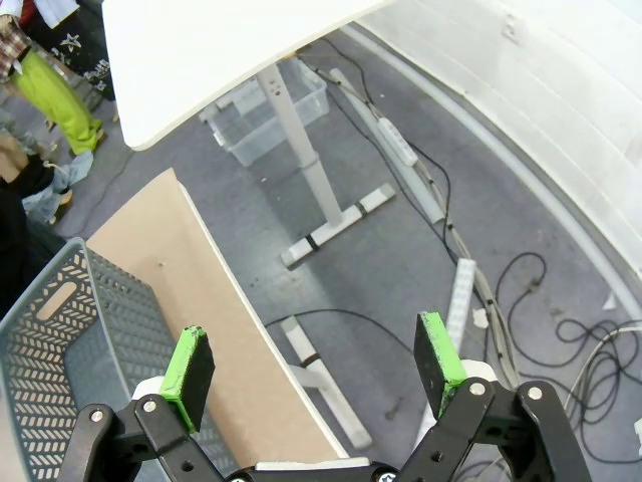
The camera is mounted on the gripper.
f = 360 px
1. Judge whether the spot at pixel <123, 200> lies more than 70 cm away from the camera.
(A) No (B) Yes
B
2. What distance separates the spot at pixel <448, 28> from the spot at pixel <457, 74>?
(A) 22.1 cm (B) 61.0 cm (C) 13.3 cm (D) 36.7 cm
A
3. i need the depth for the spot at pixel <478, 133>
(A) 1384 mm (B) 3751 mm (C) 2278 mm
A
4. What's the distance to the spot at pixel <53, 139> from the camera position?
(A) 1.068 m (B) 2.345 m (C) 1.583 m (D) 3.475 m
B
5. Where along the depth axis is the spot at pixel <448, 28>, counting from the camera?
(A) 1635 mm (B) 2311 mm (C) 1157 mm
C
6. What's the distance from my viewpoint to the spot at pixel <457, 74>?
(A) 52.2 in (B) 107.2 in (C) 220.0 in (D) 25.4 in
A
